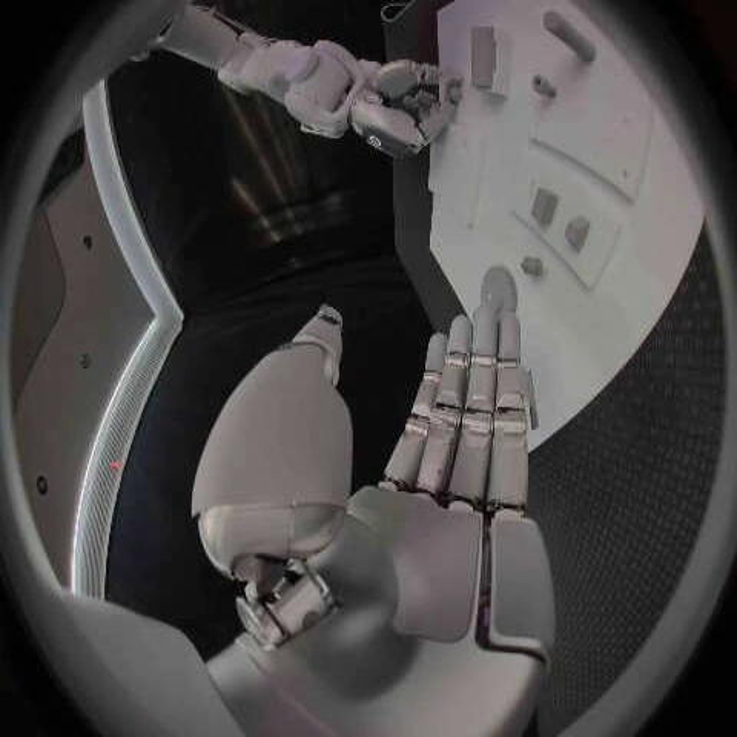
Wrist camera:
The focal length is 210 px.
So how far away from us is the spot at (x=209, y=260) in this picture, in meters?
Depth: 1.144 m.
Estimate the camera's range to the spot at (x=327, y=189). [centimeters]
I'd say 101.7 cm.
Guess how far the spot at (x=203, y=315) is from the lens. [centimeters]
Looks like 135.3 cm.
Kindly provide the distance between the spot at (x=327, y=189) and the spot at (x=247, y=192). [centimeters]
47.4 cm
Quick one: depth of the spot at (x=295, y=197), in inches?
Its depth is about 40.0 in.
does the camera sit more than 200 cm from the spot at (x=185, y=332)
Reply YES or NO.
NO.
